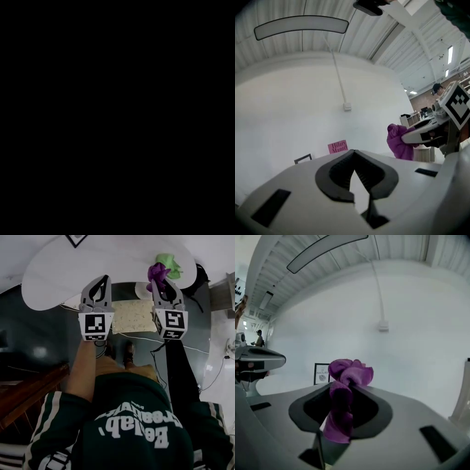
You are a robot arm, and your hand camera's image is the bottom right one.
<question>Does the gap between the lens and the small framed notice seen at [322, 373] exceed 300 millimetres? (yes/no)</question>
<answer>yes</answer>
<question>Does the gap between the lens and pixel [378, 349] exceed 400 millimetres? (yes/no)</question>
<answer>yes</answer>
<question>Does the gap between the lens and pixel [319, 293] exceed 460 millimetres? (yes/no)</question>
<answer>yes</answer>
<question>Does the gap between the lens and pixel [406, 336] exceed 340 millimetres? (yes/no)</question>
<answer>yes</answer>
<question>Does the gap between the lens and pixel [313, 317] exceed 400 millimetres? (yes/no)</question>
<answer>yes</answer>
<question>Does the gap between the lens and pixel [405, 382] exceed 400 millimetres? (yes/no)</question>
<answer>yes</answer>
